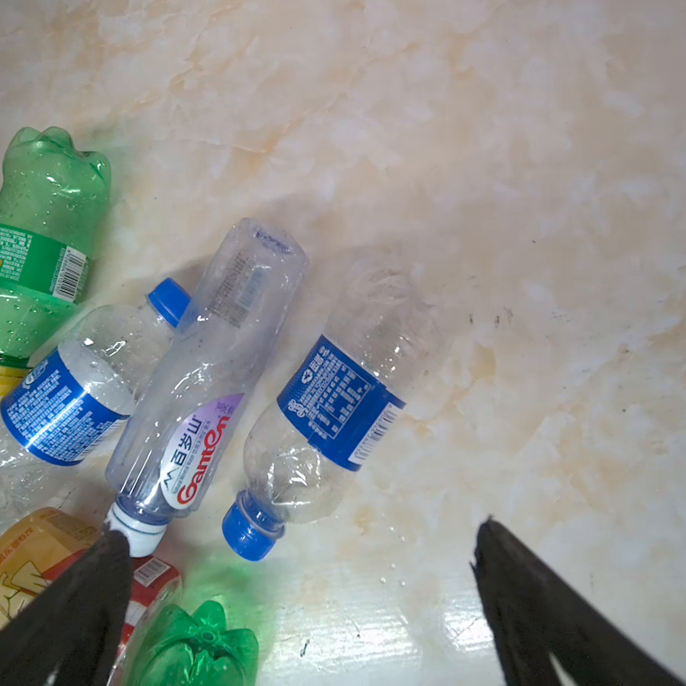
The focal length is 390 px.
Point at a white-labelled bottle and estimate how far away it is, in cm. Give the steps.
Location: (175, 439)
Endpoints: (157, 368), (240, 410)
Apparent size = √((240 - 157)² + (410 - 368)²) = 93 px
Real size ≈ 5.0 cm
Depth = focal length · real size / apparent size = 390 · 5.0 / 93 = 21.0 cm
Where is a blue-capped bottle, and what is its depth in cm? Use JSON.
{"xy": [315, 434], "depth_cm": 18.6}
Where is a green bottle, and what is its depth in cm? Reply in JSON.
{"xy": [26, 277], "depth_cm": 22.8}
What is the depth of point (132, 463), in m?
0.199
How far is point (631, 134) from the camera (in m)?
0.245
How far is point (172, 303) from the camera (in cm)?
23.0
